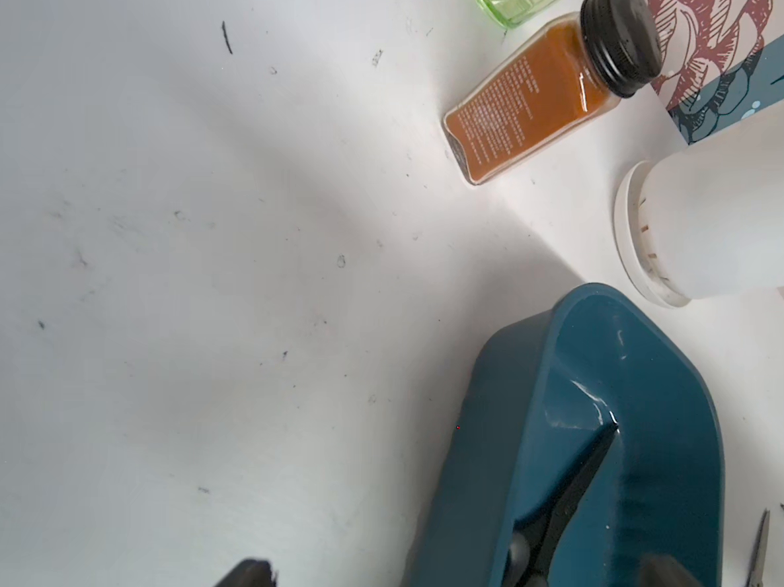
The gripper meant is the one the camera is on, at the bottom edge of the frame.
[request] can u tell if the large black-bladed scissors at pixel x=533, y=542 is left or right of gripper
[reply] right
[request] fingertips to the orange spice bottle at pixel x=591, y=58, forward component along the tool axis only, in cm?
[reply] 15 centimetres
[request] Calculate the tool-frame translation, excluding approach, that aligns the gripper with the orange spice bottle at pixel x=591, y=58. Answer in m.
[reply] 0.06 metres right; 0.10 metres up
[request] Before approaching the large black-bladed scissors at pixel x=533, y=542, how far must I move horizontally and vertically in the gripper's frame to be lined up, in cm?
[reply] 4 centimetres right; 12 centimetres down
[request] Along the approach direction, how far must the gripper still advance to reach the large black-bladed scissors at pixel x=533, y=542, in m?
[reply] 0.10 metres
